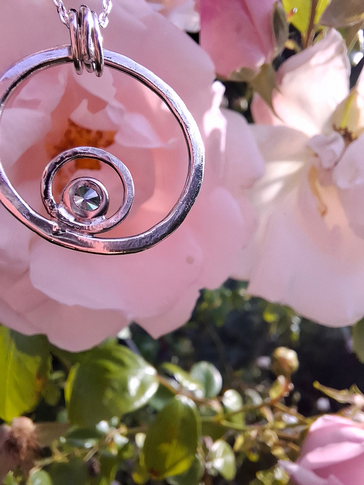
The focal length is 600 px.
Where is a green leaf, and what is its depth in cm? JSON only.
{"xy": [108, 384], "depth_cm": 19.4}
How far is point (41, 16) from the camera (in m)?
0.15
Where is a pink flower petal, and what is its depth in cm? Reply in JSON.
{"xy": [310, 87], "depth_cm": 18.1}
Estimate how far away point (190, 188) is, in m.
0.14
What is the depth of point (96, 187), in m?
0.14
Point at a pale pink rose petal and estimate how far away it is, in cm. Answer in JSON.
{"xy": [119, 275], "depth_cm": 16.0}
